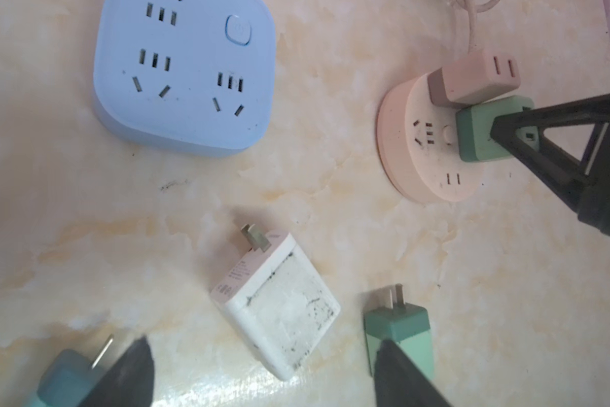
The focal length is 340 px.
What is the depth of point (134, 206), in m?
0.19
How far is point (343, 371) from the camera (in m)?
0.23
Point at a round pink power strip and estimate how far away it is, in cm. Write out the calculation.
Location: (427, 170)
Endpoints: (384, 166), (455, 129)
Size in pixels = √((455 − 384)² + (166 − 129)²) = 80 px
Physical size ≈ 6.3 cm
Distance = focal length × physical size / size in pixels = 340 × 6.3 / 80 = 26.8 cm
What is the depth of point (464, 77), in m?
0.24
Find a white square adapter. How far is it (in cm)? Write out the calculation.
Location: (275, 299)
Endpoints: (234, 327), (314, 267)
Size in pixels = √((314 − 234)² + (327 − 267)²) = 100 px
Physical size ≈ 5.4 cm
Distance = focal length × physical size / size in pixels = 340 × 5.4 / 100 = 18.4 cm
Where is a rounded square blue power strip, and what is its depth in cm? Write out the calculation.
Location: (184, 52)
Endpoints: (97, 39), (273, 68)
Size in pixels = √((273 − 97)² + (68 − 39)²) = 178 px
Physical size ≈ 9.6 cm
Distance = focal length × physical size / size in pixels = 340 × 9.6 / 178 = 18.3 cm
